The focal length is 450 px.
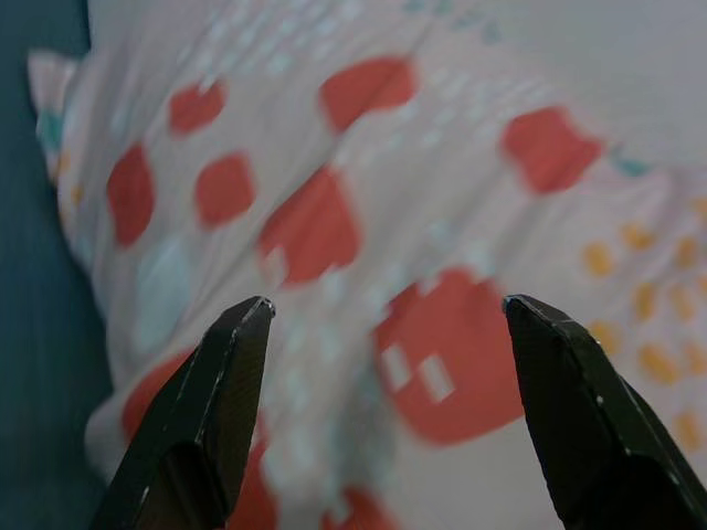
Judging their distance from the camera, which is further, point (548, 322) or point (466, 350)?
point (466, 350)

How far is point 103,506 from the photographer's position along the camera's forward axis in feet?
0.199

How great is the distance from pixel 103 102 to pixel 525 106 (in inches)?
11.66

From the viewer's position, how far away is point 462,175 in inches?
8.84

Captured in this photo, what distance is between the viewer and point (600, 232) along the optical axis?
0.211m

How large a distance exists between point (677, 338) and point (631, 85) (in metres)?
0.281

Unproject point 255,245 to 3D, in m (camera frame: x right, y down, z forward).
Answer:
(-0.051, -0.009, 0.221)

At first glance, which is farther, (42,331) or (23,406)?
(42,331)

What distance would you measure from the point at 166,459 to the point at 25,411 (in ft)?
0.812

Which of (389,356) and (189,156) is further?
(189,156)

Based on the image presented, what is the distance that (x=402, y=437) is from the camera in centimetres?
18.7

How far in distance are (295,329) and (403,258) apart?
6.0cm

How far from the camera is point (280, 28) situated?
309 millimetres

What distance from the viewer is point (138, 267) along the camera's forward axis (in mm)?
250

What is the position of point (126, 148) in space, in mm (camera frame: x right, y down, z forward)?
(-152, -75, 293)

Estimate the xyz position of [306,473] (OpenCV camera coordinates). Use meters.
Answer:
(-0.023, 0.089, 0.191)

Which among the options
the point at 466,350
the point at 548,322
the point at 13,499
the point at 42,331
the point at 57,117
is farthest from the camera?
the point at 57,117

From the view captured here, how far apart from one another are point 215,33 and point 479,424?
306 millimetres

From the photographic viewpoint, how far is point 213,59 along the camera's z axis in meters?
0.302

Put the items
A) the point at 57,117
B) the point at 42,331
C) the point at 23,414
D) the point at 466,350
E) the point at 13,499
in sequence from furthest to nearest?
the point at 57,117, the point at 42,331, the point at 23,414, the point at 13,499, the point at 466,350

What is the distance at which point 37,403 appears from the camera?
25.8 centimetres

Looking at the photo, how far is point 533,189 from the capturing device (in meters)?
0.218

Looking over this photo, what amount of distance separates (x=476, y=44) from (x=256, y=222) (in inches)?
7.73
